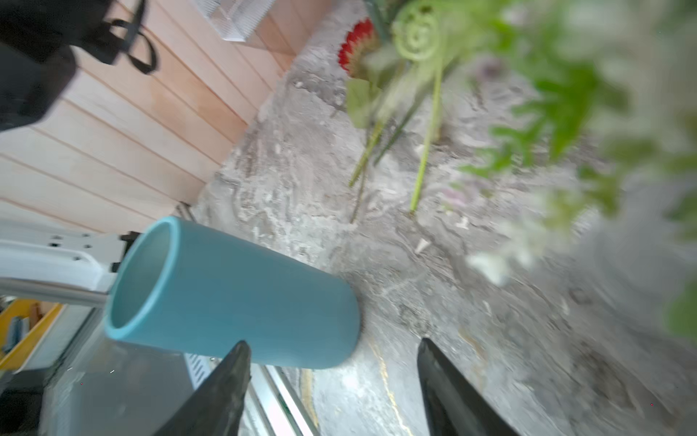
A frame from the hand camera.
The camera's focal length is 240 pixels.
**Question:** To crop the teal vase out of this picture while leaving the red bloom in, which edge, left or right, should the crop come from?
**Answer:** left

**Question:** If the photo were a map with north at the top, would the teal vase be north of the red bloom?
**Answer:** no

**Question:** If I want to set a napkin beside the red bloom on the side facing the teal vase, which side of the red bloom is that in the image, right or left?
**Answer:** left

